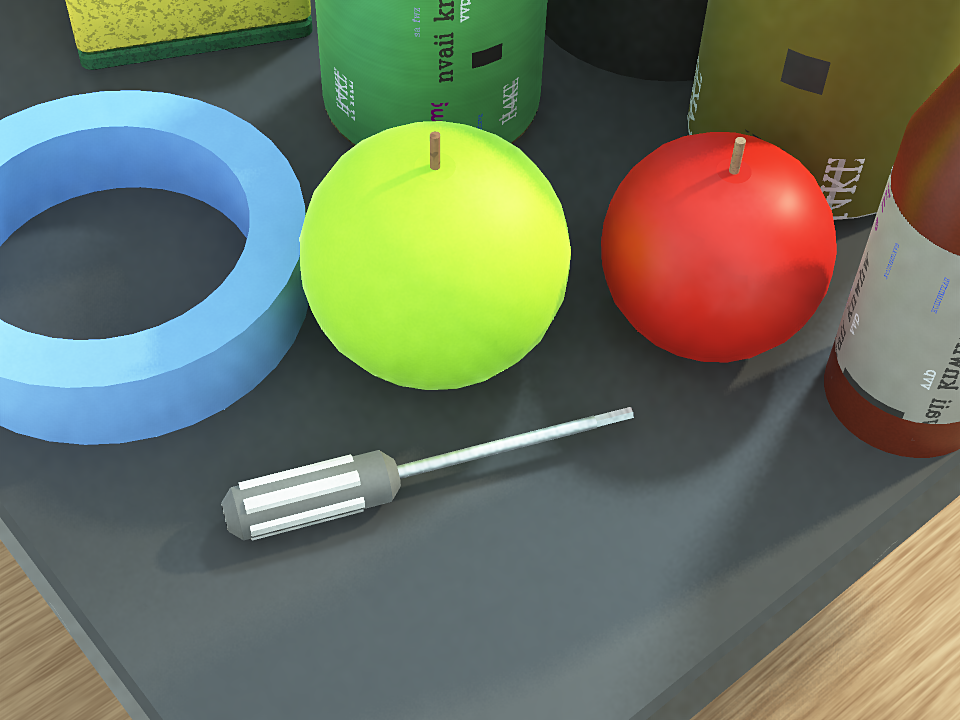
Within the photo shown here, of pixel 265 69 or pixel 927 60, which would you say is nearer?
pixel 927 60

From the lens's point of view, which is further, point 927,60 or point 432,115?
point 432,115

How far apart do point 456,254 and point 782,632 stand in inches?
4.94

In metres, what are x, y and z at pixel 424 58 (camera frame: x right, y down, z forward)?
(-0.015, -0.081, 0.403)

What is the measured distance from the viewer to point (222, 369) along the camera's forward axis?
37.5 centimetres

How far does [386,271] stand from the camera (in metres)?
0.347

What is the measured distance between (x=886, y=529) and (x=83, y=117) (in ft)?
0.796

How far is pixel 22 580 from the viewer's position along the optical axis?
1035mm

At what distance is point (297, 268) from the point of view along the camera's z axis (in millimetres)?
387

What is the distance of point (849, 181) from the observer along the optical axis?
0.412 metres

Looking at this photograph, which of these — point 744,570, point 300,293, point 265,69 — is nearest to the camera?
point 744,570

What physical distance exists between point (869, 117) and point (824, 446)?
0.088 m

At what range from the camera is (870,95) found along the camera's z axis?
0.387 metres

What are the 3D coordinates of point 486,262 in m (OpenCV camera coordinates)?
(0.002, -0.023, 0.348)

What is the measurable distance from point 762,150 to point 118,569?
18.7 cm

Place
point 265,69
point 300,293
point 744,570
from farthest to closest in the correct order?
1. point 265,69
2. point 300,293
3. point 744,570

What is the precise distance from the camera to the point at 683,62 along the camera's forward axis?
0.462 m

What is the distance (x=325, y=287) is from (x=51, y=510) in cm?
8.7

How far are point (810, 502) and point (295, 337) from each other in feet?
0.462

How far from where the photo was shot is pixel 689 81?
1.534 ft

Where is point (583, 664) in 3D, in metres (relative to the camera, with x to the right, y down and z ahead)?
(0.024, 0.070, 0.344)

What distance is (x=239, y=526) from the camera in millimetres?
353

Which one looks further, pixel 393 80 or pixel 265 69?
pixel 265 69
